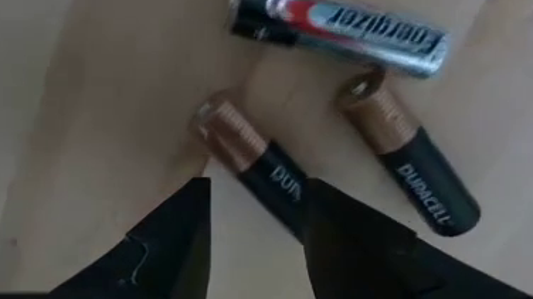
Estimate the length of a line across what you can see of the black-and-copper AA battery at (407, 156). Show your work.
Actual size ≈ 1.2 cm
Endpoints: (389, 169), (429, 141)
Size in the image = √((429 − 389)² + (169 − 141)²) = 49 px
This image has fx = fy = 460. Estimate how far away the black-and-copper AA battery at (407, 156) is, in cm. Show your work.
Depth = focal length × actual size ÷ size in the image = 460 × 1.2 ÷ 49 = 11.3 cm
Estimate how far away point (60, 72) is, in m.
0.111
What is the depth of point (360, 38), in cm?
10.2
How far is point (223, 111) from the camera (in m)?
0.111
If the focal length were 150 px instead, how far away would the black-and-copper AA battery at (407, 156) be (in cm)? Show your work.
Depth = focal length × actual size ÷ size in the image = 150 × 1.2 ÷ 49 = 3.7 cm
